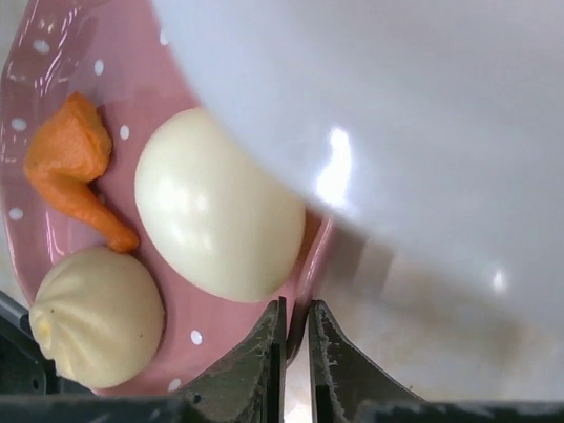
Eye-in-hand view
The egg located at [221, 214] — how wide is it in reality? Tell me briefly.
That'd be about 4.1cm.
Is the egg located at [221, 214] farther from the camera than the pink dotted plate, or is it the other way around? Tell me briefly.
the pink dotted plate
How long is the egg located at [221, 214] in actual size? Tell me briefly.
My estimate is 6.0cm.
